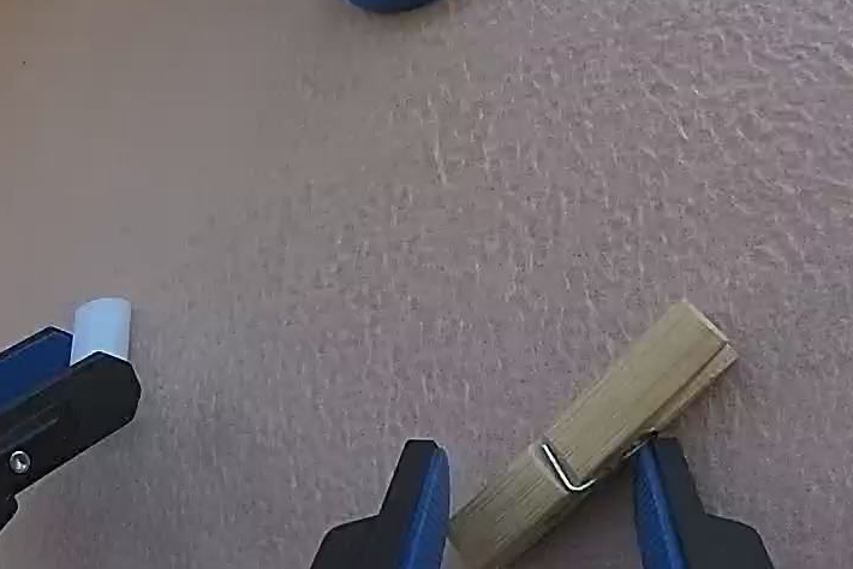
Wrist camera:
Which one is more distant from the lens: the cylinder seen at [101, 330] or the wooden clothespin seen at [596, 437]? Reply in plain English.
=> That's the cylinder.
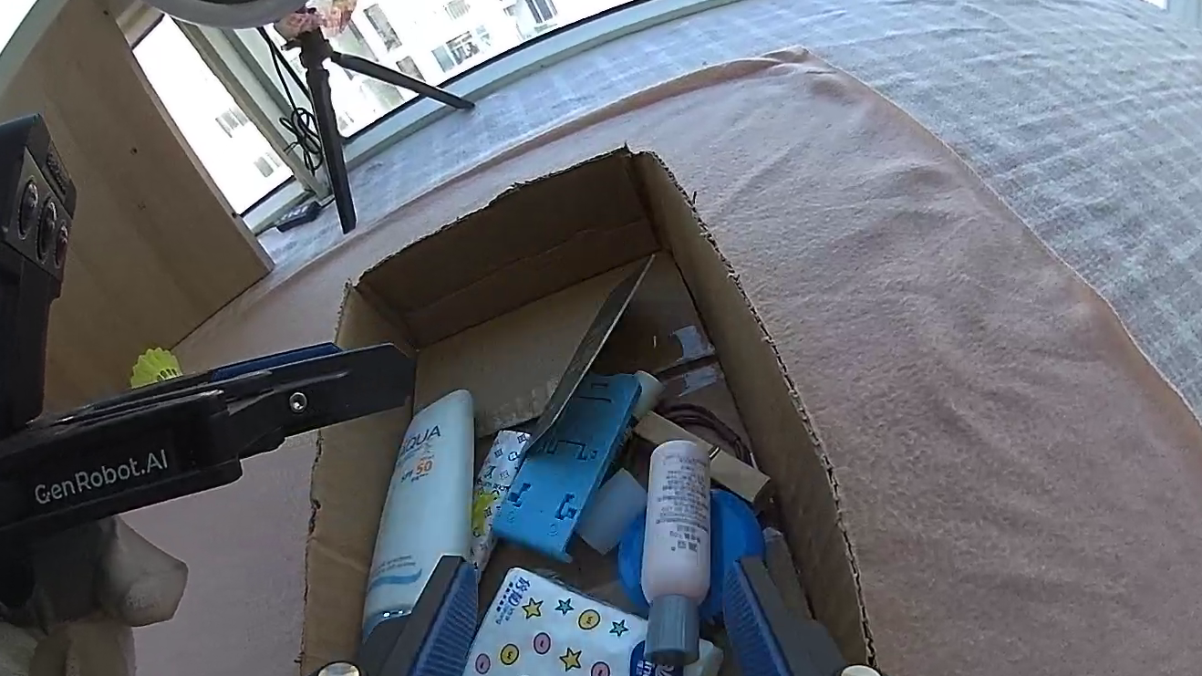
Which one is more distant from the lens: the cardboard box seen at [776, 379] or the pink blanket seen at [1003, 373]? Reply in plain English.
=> That's the pink blanket.
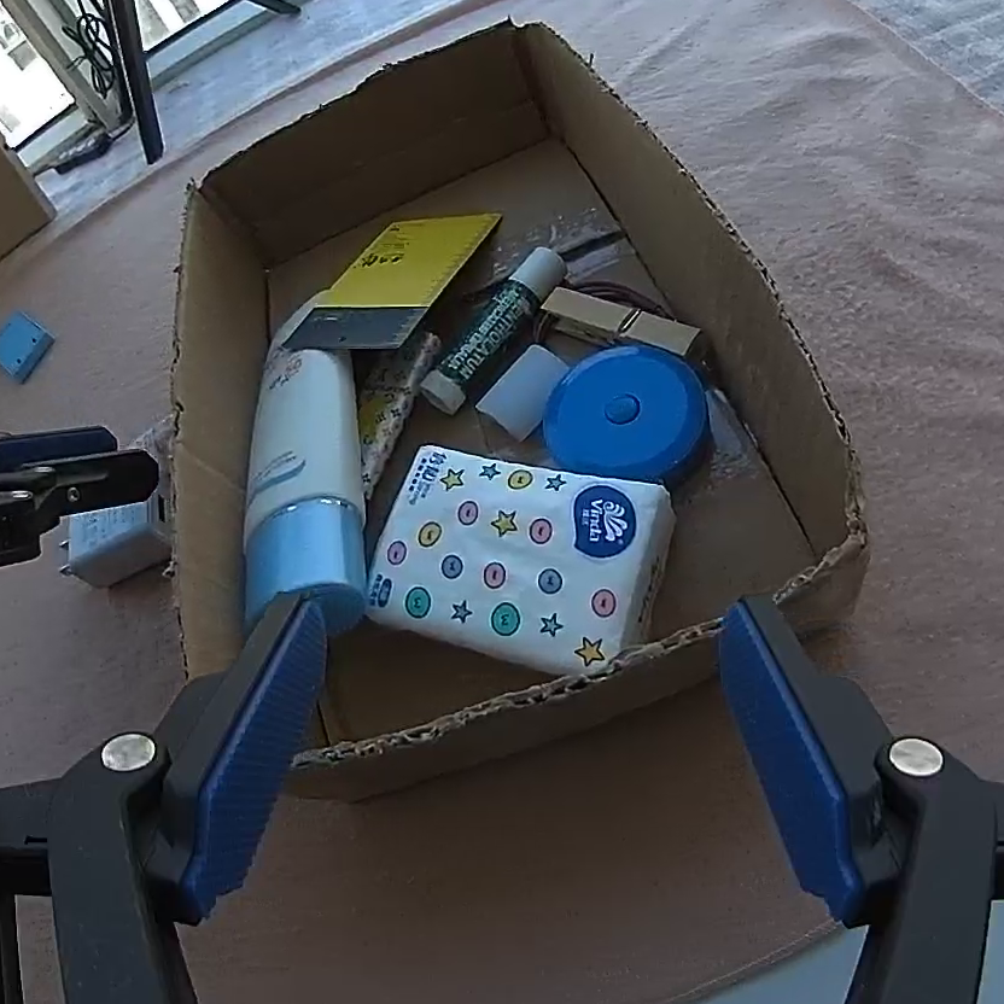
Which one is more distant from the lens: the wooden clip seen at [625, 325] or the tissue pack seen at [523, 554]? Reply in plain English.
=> That's the wooden clip.
